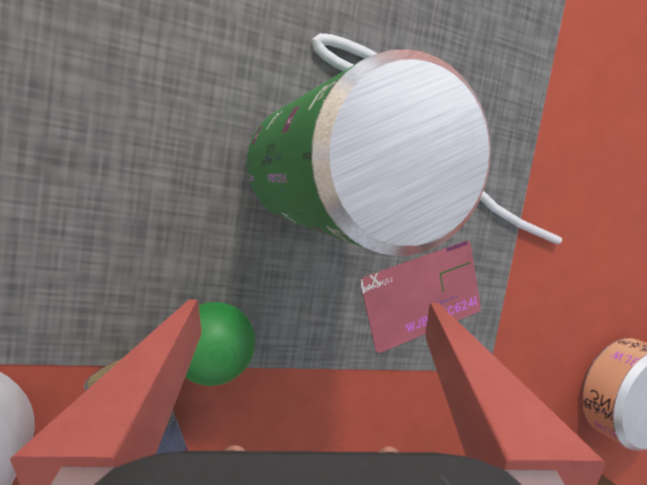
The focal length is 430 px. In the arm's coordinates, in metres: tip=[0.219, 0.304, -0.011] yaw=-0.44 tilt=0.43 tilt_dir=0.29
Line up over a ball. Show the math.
Ball: at (221, 345)
Going straight down, the gripper lands at: (270, 276)
Gap right in the picture ≈ -0.034 m
Gap up in the picture ≈ -0.022 m
Picture right, in the arm's axes = (cos(yaw), sin(yaw)) = (cos(-0.44), sin(-0.44)) = (0.905, -0.426)
Picture up, in the arm's axes = (-sin(yaw), cos(yaw)) = (0.426, 0.905)
Move = gap right × picture right + gap up × picture up = -0.034 × (0.905, -0.426) + (-0.022) × (0.426, 0.905) = (-0.040, -0.005) m
Target = tip + move = (0.219, 0.304) + (-0.040, -0.005) = (0.179, 0.299) m
Length of the move = √((-0.040)² + (-0.005)²) = 0.040 m
Lined up before moving (within 0.02 m)? 0.040 ≥ 0.02, so no
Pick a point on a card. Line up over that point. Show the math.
Card: at (413, 291)
Going straight down, the gripper lands at: (270, 276)
Gap right in the picture ≈ 0.097 m
Gap up in the picture ≈ -0.016 m
Picture right, in the arm's axes = (cos(yaw), sin(yaw)) = (cos(-0.44), sin(-0.44)) = (0.905, -0.426)
Picture up, in the arm's axes = (-sin(yaw), cos(yaw)) = (0.426, 0.905)
Move = gap right × picture right + gap up × picture up = 0.097 × (0.905, -0.426) + (-0.016) × (0.426, 0.905) = (0.081, -0.056) m
Target = tip + move = (0.219, 0.304) + (0.081, -0.056) = (0.300, 0.248) m
Length of the move = √(0.081² + (-0.056)²) = 0.098 m
Lined up before moving (within 0.02 m)? 0.098 ≥ 0.02, so no
